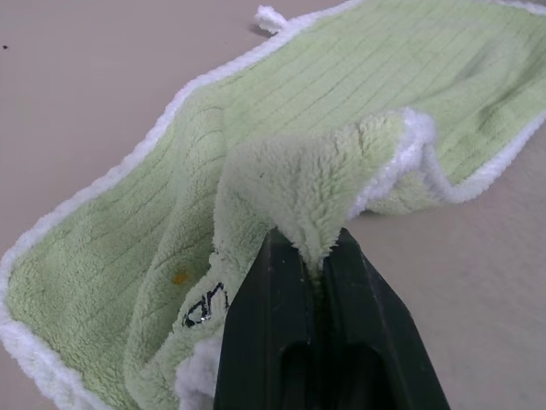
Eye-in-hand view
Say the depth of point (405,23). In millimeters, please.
217 mm
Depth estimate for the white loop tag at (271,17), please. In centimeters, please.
21 cm
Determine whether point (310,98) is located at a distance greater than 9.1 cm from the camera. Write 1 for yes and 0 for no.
1
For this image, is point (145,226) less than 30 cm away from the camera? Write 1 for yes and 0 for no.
1
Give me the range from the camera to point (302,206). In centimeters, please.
7 cm
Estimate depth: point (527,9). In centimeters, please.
22 cm
